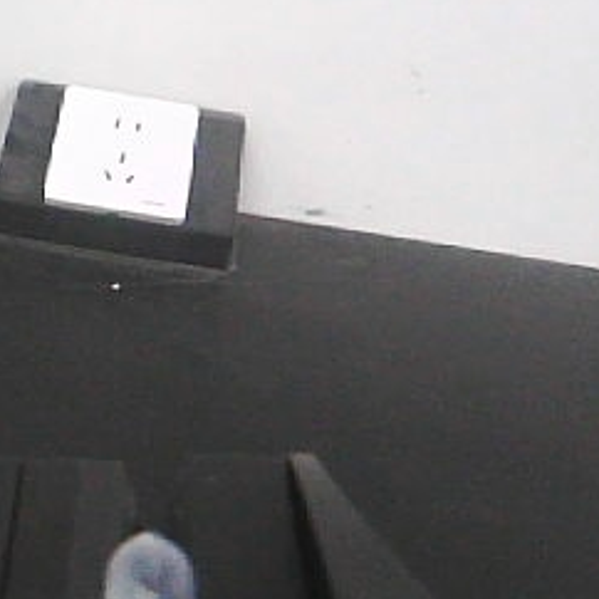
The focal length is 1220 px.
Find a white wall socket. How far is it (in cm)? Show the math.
Location: (122, 149)
Edge pixels: (53, 143), (192, 165)
Apparent size = √((192 − 53)² + (165 − 143)²) = 141 px
Physical size ≈ 8.6 cm
Distance from the camera = focal length × physical size / apparent size = 1220 × 8.6 / 141 = 74.4 cm
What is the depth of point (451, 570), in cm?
51.4
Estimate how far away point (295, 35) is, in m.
0.757
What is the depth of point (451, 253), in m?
0.802
